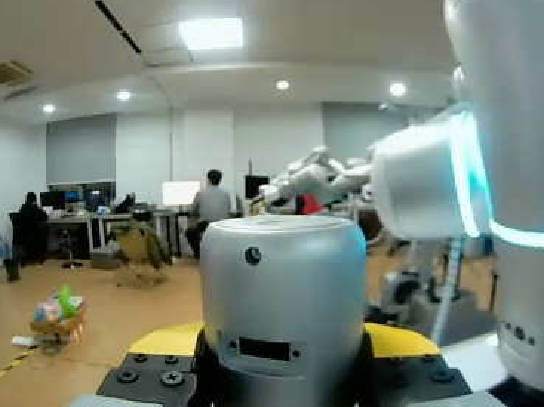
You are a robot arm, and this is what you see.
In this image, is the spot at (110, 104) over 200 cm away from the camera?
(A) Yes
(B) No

A

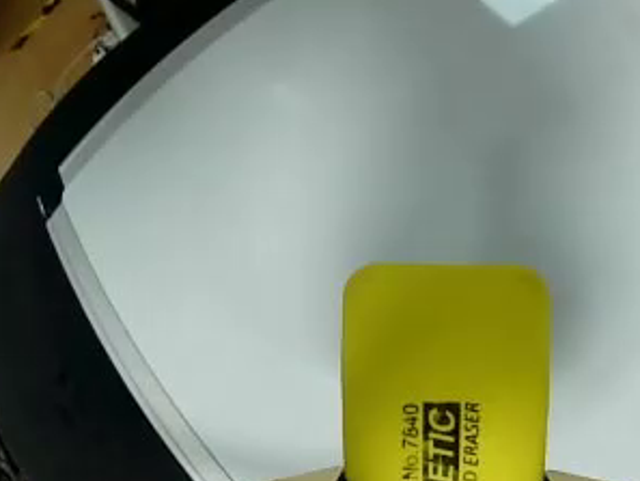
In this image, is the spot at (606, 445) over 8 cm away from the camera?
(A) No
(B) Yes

B

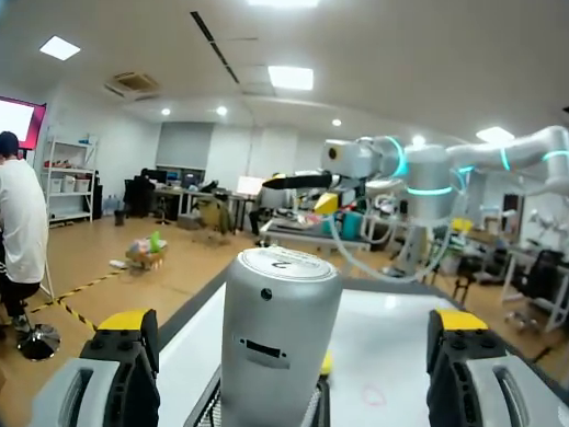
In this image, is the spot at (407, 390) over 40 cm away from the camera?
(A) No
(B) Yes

A

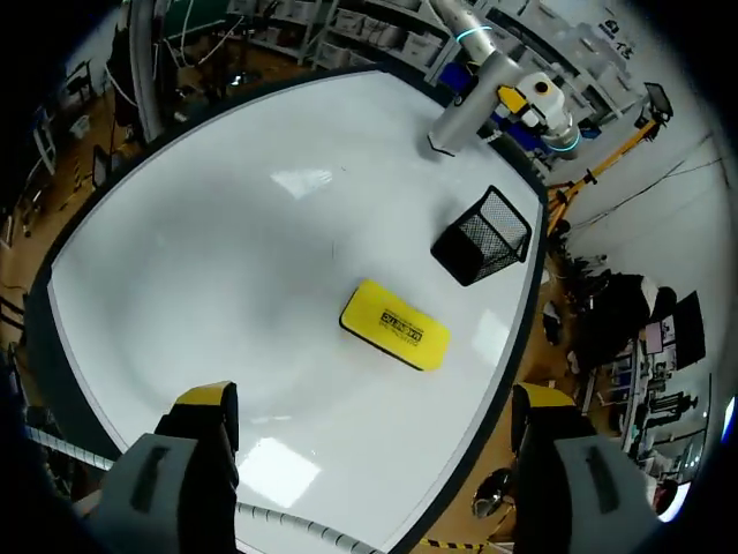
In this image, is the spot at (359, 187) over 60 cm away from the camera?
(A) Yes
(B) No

B

